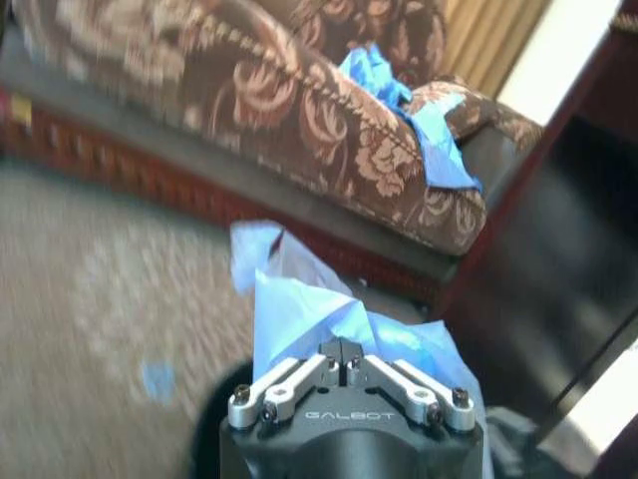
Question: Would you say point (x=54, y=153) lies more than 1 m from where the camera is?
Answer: no

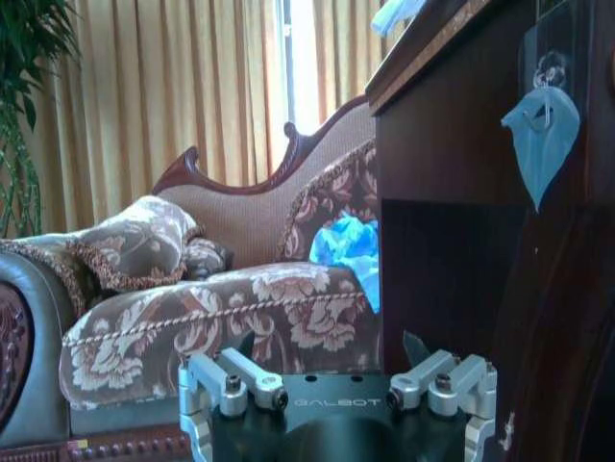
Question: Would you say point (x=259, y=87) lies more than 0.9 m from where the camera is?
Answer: yes

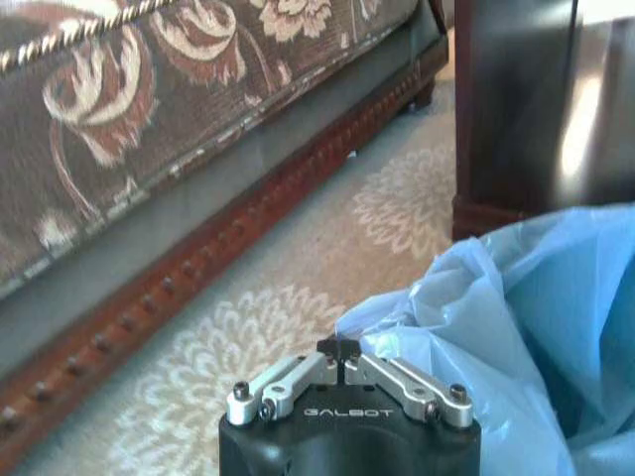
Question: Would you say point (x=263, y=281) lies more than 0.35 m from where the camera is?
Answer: yes

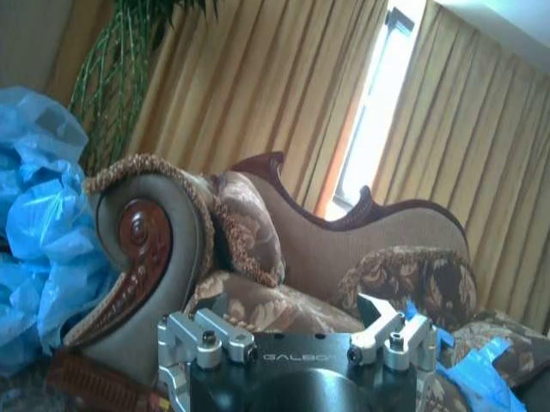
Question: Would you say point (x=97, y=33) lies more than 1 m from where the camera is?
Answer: yes

